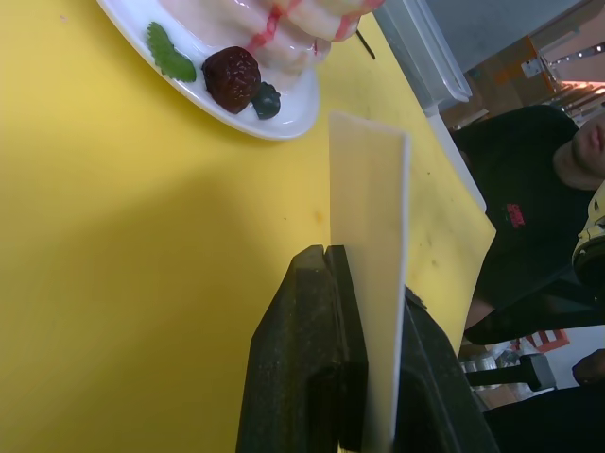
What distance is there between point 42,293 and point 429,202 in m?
0.284

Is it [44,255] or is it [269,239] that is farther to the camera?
[269,239]

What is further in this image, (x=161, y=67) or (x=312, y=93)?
(x=312, y=93)

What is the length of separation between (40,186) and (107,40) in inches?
2.22

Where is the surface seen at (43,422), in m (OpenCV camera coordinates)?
(-0.050, 0.038, 0.071)

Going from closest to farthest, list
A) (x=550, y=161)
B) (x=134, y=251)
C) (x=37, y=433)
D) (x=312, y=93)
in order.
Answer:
1. (x=37, y=433)
2. (x=134, y=251)
3. (x=312, y=93)
4. (x=550, y=161)

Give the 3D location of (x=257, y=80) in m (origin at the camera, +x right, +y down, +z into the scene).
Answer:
(-0.015, -0.048, 0.125)

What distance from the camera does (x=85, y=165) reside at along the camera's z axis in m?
0.096

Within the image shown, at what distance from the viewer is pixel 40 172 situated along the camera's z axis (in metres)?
0.088

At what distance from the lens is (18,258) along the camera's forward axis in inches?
3.08

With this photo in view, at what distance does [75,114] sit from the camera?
0.324ft

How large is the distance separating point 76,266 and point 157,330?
0.025 metres

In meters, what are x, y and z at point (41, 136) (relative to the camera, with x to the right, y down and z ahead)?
(-0.064, -0.022, 0.091)

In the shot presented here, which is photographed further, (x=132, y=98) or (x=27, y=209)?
(x=132, y=98)

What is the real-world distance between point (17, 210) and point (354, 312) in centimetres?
7.6

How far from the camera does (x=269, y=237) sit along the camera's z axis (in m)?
0.139

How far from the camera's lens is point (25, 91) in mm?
92

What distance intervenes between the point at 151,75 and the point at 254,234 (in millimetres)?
64

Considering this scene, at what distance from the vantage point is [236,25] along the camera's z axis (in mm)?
123

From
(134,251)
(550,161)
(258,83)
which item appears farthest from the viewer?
(550,161)

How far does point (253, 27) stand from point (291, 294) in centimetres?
9.6

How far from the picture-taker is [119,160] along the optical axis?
0.341ft

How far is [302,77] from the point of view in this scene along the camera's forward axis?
178mm
